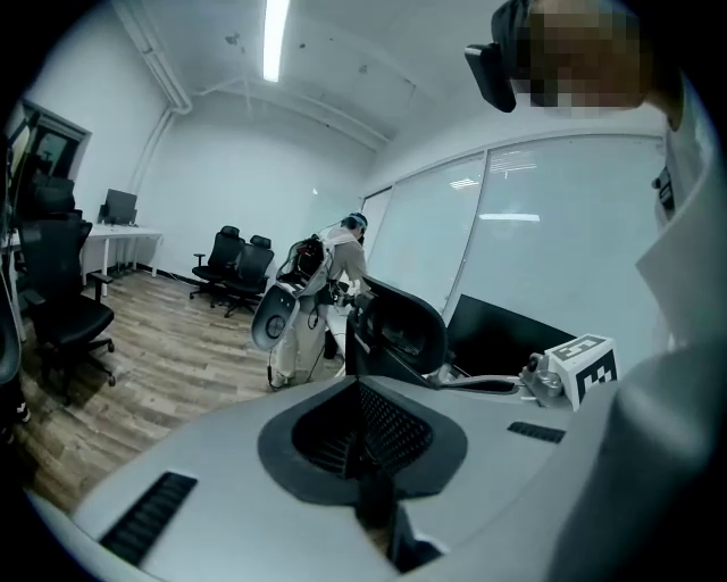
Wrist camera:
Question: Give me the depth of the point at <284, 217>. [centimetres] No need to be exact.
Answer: The point at <284, 217> sits about 270 centimetres away.

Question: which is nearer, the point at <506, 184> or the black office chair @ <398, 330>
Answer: Going with the black office chair @ <398, 330>.

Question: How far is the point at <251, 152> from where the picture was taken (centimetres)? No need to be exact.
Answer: Close to 215 centimetres.

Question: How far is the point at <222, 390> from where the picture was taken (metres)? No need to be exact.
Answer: That's 1.00 metres.

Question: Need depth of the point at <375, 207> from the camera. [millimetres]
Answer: Roughly 2524 millimetres.

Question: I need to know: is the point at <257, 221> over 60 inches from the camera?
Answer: Yep.

